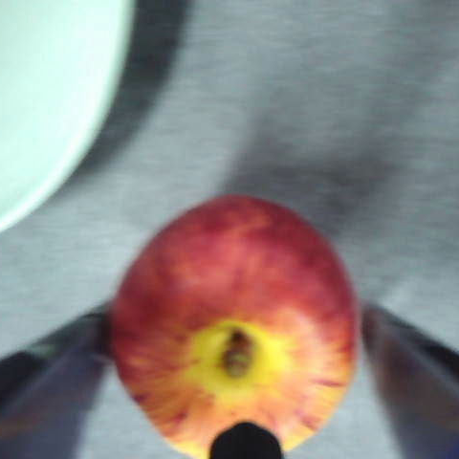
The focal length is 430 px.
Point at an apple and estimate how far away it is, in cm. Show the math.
Location: (231, 269)
Edges: (161, 230), (314, 431)
Size in the image = sqrt((314 - 161)^2 + (431 - 230)^2) = 253 px
Actual size: about 6.3 cm
Depth = focal length * actual size / size in the image = 430 * 6.3 / 253 = 10.7 cm
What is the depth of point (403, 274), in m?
0.157
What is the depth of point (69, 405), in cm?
10.2
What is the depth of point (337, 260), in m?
0.113
